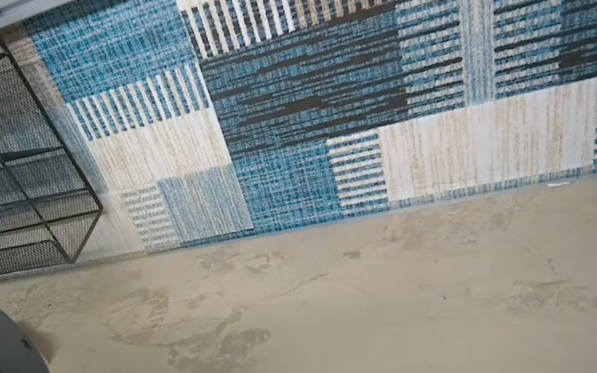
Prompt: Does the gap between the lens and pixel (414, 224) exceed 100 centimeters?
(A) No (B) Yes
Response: (A) No

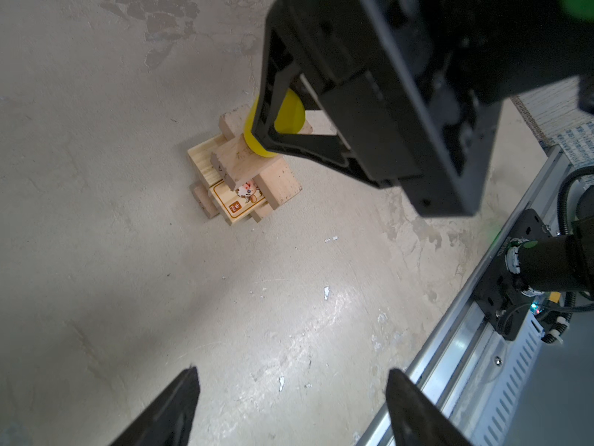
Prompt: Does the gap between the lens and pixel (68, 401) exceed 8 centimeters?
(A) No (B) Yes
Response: (B) Yes

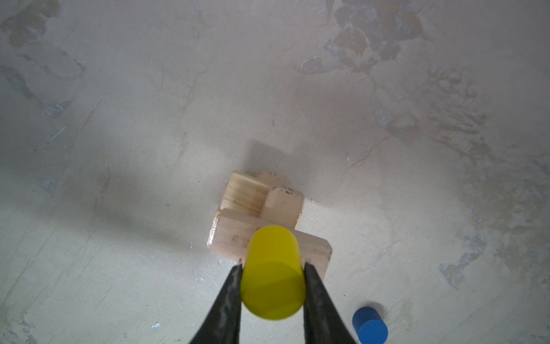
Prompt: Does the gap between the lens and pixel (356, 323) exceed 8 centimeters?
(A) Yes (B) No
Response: (A) Yes

